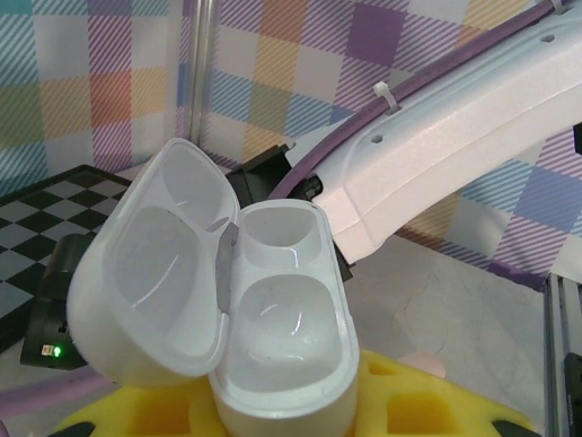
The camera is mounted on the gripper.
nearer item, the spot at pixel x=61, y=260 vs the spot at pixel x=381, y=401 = spot at pixel x=381, y=401
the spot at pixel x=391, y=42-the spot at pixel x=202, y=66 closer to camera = spot at pixel x=391, y=42
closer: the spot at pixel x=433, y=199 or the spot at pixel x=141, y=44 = spot at pixel x=433, y=199
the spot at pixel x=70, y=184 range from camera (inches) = 25
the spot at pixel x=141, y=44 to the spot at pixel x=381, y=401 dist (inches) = 32
